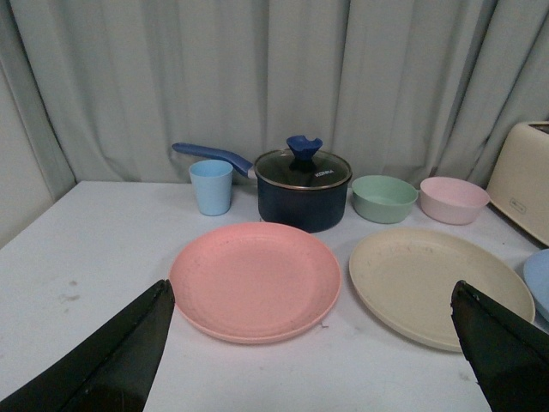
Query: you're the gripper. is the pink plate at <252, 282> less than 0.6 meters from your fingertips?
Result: Yes.
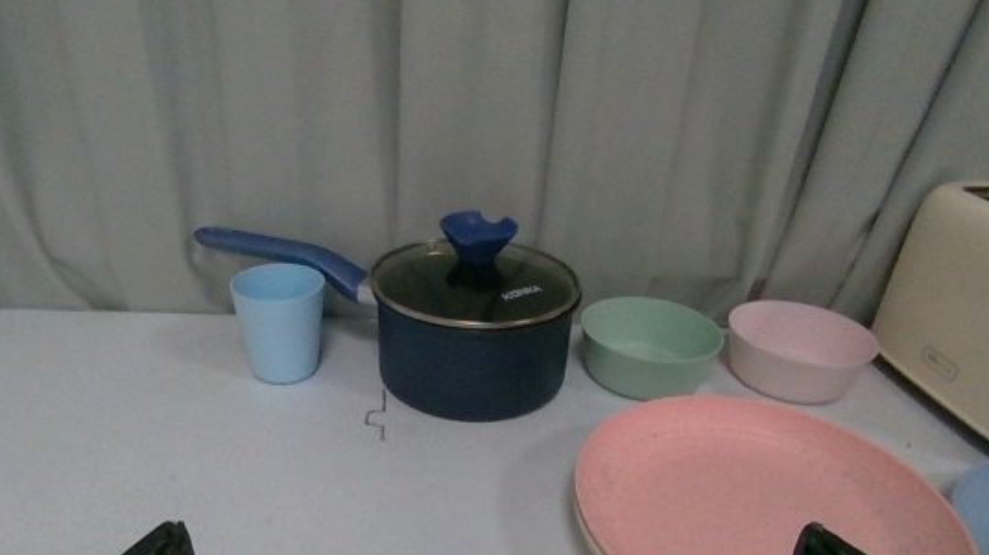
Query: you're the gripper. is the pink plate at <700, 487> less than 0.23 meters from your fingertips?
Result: No.
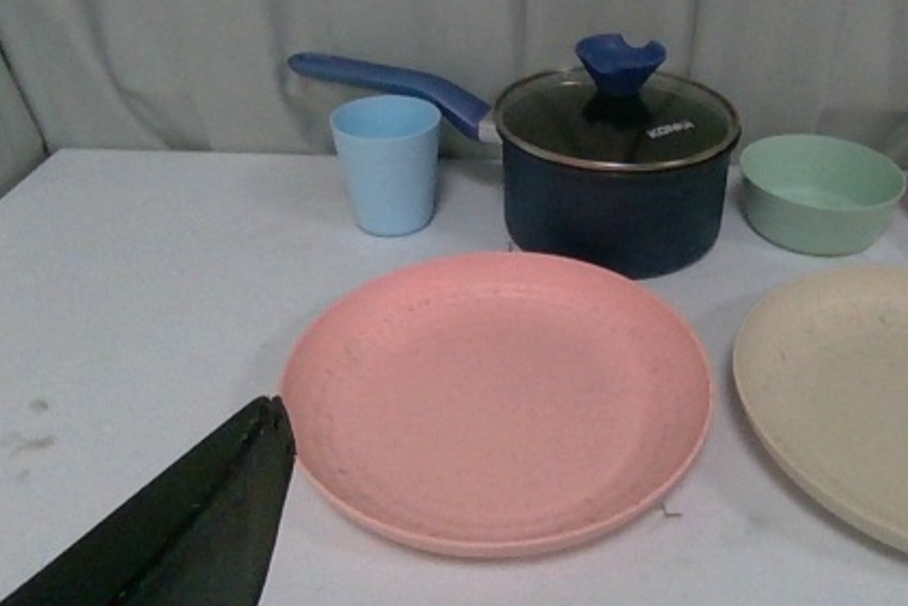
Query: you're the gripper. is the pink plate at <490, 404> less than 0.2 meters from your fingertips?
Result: No.
